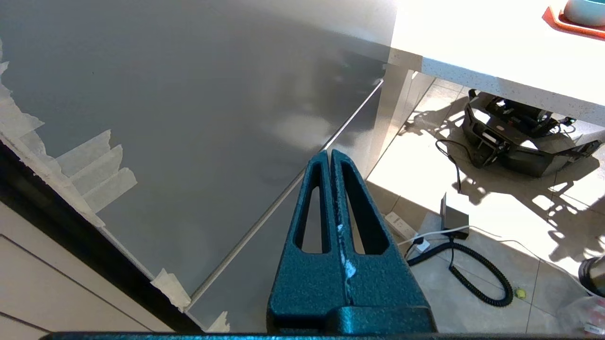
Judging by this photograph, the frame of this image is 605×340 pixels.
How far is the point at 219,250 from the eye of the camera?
42.0 centimetres

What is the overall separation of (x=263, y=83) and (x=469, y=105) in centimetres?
162.6

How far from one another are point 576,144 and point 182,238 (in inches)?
69.11

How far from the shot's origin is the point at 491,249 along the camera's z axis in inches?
49.52

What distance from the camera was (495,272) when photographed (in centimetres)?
118.3

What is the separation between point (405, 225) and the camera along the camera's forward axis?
134.3 cm

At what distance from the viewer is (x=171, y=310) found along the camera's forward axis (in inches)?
15.55

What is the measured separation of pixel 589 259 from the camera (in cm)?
119.7

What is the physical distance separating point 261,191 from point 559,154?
5.051 ft

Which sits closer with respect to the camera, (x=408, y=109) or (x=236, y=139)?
(x=236, y=139)

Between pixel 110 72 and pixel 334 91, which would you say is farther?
pixel 334 91

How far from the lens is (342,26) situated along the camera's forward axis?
0.433 metres

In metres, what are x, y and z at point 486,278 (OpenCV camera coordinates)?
(0.699, 0.401, 1.178)

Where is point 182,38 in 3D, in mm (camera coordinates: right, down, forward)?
(-92, -102, 230)

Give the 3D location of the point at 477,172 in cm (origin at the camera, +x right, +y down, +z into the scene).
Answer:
(86.5, -0.9, 154.1)

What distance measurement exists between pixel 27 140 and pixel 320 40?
0.326m

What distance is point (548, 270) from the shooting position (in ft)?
3.904

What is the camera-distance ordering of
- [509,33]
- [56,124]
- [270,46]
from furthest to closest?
[509,33]
[270,46]
[56,124]

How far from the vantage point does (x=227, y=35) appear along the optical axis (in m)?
0.265

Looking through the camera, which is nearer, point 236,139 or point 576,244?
point 236,139

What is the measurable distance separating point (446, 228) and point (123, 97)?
133.0 cm

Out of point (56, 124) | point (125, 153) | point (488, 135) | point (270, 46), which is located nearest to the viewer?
point (56, 124)

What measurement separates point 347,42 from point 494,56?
1.308ft
